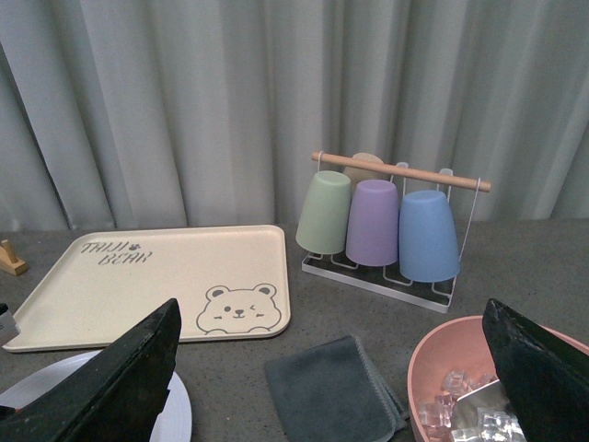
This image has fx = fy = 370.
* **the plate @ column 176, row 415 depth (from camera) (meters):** 0.365
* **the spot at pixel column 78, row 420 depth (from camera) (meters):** 0.061
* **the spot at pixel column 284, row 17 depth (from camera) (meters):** 0.562
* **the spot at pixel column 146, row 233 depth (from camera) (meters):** 0.694
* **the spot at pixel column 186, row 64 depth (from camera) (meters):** 0.576
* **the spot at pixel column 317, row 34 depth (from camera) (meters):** 0.562
